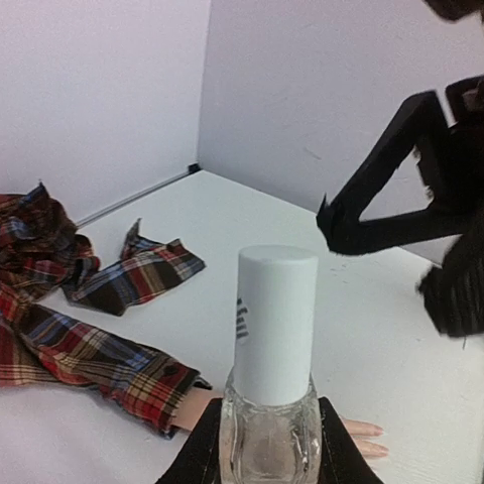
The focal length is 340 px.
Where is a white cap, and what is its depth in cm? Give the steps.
Location: (277, 274)
Opposite edges: (237, 324), (313, 328)
Size in pixels = √((313 - 237)² + (328 - 324)²) = 76 px
Actual size ≈ 1.8 cm
Distance = focal length × actual size / size in pixels = 340 × 1.8 / 76 = 8.1 cm
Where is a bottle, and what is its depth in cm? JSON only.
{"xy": [271, 420], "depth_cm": 7.4}
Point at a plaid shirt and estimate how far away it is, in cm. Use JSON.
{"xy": [22, 249], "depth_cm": 37.9}
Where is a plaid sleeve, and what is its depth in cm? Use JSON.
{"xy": [132, 373], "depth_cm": 28.6}
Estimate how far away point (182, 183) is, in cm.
74.6
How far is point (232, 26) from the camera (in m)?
0.658
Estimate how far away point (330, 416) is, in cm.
7.8
